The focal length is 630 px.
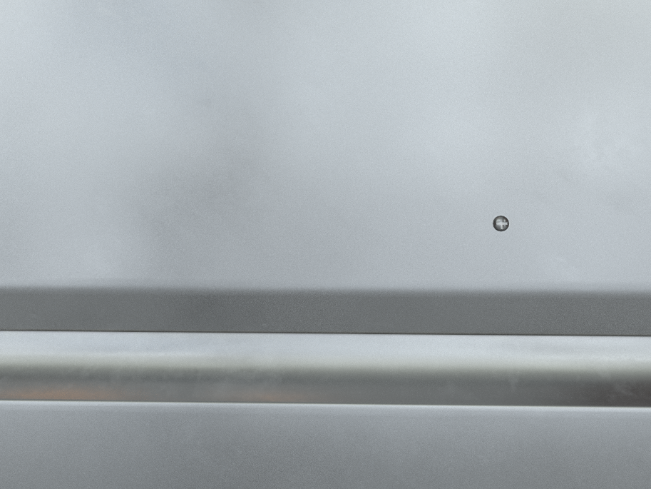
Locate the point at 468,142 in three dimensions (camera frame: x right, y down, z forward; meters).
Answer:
(0.08, -0.06, 0.34)

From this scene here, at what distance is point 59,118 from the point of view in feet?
1.12

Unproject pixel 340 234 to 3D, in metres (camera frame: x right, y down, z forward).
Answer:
(0.01, -0.01, 0.34)

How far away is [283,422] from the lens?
328mm

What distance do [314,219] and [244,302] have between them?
0.06 m

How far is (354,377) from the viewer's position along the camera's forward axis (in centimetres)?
34

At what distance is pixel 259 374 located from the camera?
0.34 metres

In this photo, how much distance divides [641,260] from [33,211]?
0.33 m

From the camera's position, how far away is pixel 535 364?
342 mm

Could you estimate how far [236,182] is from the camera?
34cm

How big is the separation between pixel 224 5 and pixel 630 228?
0.82 ft

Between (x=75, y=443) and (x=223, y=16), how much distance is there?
0.24m

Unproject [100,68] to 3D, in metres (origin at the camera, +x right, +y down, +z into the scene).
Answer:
(-0.12, -0.10, 0.34)

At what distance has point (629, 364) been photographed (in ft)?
1.12

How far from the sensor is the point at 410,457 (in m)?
0.33

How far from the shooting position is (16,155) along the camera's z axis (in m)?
0.34

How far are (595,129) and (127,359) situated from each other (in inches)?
11.0

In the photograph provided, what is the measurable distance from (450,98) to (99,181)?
0.20m
